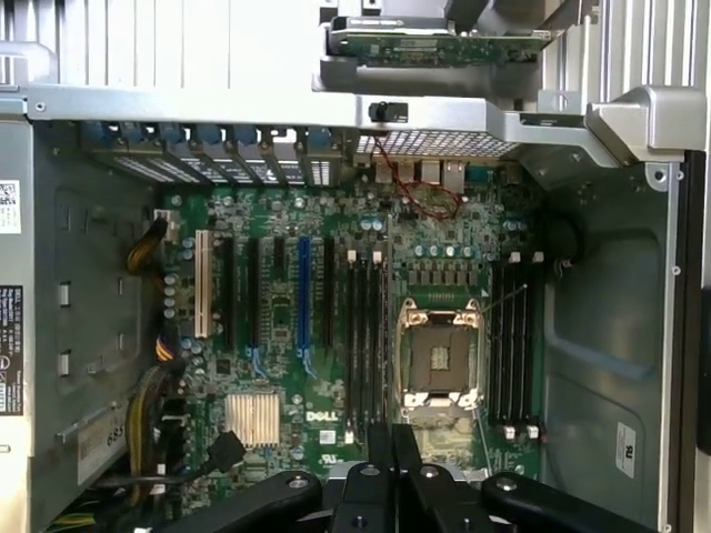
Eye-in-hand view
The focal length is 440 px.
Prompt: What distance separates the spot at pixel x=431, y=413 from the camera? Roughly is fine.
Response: 370 mm

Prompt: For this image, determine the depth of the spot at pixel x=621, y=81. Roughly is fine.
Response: 403 mm

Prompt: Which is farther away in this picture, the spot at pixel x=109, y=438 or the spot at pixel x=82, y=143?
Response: the spot at pixel x=109, y=438

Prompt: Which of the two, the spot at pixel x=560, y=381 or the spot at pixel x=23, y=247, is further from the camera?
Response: the spot at pixel x=560, y=381

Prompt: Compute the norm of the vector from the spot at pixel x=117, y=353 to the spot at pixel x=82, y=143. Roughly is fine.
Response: 140 mm

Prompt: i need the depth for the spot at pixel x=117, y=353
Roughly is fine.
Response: 300 mm

